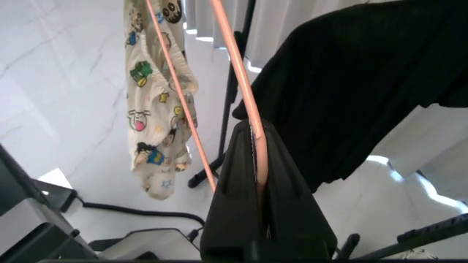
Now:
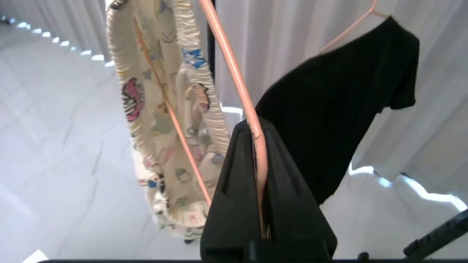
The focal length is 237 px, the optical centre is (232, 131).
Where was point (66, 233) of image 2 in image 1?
[83, 154]
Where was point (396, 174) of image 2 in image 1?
[412, 171]
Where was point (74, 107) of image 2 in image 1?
[104, 38]
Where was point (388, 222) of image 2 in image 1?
[388, 213]
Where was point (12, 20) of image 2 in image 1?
out of view
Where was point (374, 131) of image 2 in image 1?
[401, 122]
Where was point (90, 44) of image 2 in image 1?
out of view
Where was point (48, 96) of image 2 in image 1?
[81, 23]
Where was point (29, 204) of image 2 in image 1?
[53, 122]
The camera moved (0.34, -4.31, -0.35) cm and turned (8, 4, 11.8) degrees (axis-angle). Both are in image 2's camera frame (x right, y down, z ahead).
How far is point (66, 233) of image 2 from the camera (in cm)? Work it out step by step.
Same point in image 1: (83, 154)
Lens distortion: small
Without the rotation = (83, 154) rotated by (-8, -4, -11.8) degrees = (65, 225)
Parallax in y = 225 - 233 = -8 px, too small to triangulate
Estimated depth ~ 104.9 cm
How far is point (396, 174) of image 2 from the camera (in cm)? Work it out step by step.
Same point in image 1: (412, 171)
Lens distortion: small
Without the rotation = (412, 171) rotated by (-8, -4, -11.8) degrees = (398, 167)
Parallax in y = 167 - 174 = -7 px, too small to triangulate
Estimated depth ~ 126.5 cm
